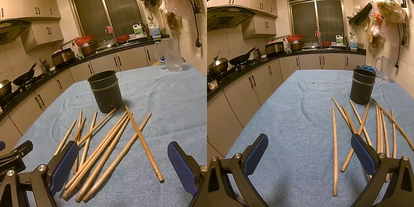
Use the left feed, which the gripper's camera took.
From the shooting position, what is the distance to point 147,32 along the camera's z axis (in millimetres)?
1575

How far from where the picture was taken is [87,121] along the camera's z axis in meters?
0.349

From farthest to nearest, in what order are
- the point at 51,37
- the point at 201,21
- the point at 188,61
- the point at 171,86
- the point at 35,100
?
the point at 51,37 → the point at 35,100 → the point at 188,61 → the point at 201,21 → the point at 171,86

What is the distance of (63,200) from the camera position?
157 millimetres

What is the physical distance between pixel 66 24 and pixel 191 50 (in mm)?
2097

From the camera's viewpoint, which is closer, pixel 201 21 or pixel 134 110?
pixel 134 110

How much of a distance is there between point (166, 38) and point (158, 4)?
1.208 m

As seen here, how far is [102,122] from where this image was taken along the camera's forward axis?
0.306 metres

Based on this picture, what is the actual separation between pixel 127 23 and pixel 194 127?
2111 mm

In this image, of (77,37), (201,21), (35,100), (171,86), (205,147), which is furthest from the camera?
(77,37)

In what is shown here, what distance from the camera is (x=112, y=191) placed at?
0.154 metres

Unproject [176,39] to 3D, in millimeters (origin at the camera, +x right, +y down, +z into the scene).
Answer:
(288, -272, 399)

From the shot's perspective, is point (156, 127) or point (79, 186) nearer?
point (79, 186)

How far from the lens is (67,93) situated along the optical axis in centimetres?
65.5

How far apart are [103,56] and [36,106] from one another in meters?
1.014

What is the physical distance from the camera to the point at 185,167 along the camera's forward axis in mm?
64

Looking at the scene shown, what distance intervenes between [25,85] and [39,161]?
1232 mm

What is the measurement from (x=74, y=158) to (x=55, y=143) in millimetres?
238

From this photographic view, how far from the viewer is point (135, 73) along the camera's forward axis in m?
0.583

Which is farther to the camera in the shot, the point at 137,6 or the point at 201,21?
the point at 137,6

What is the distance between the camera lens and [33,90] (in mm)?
1122

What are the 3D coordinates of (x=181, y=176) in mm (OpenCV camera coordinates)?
(57, 56, 68)

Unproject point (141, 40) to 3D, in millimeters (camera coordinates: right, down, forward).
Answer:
(561, -1011, 1703)
